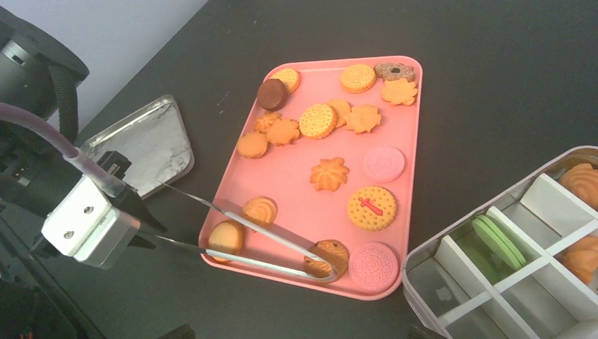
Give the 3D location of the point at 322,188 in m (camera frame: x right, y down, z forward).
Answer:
(0.030, 0.019, 0.336)

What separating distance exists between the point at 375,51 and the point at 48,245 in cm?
43.0

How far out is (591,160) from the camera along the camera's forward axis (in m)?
0.237

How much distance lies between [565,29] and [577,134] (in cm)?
15.7

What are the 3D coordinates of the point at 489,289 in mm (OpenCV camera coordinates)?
(130, 80, 202)

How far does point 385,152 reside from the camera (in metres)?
0.335

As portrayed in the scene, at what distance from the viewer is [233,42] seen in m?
0.567

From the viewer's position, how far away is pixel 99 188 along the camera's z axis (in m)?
0.225

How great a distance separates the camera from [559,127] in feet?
0.974

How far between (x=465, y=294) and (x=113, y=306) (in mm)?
361

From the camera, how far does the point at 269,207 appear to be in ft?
1.111

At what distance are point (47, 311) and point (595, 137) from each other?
606mm

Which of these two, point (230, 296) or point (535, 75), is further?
point (535, 75)

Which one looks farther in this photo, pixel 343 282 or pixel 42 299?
pixel 42 299

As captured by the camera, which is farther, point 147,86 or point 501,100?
point 147,86

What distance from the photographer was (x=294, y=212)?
0.334m

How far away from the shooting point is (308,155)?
37.0 centimetres

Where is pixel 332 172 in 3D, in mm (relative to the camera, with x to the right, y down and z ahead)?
(41, 2, 336)

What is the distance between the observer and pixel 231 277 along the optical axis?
318mm

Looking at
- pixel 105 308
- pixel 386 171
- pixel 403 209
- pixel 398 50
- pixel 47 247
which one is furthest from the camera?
pixel 398 50

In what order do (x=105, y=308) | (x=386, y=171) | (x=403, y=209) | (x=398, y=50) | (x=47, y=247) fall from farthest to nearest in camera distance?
(x=398, y=50)
(x=105, y=308)
(x=386, y=171)
(x=403, y=209)
(x=47, y=247)

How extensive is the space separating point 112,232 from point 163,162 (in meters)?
0.242

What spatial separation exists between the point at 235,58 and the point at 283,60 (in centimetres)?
9.8
